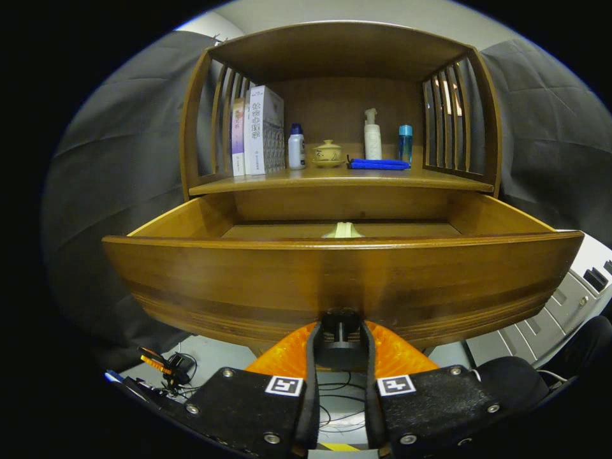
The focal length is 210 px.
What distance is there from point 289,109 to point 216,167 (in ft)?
1.085

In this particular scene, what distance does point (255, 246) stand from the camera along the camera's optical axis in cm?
12.4

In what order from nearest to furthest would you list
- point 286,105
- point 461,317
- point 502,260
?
1. point 502,260
2. point 461,317
3. point 286,105

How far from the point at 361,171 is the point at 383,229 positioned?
0.138m

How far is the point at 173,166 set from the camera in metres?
0.783

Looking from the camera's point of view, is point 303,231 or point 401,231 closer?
point 401,231

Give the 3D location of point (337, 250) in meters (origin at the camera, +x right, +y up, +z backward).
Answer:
(0.018, -0.013, -0.116)

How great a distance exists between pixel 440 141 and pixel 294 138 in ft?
1.228

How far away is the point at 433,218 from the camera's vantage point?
0.409m

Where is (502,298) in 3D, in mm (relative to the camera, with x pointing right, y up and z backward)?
(166, -68, -109)

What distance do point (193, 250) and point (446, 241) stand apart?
0.551 feet

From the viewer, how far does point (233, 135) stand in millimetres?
444

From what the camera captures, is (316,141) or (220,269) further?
(316,141)

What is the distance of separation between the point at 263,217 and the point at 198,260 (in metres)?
0.342

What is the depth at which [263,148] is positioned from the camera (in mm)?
417

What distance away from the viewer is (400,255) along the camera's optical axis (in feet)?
0.364

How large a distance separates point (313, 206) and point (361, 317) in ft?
1.117

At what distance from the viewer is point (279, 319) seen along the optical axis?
144mm

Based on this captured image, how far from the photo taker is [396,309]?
0.126m

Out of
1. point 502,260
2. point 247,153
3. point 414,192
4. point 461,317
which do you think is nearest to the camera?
point 502,260

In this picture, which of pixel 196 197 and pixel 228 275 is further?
pixel 196 197

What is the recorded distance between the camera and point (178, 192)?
82.8cm

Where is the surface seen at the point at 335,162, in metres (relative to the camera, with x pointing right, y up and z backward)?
(0.066, 0.191, -0.487)
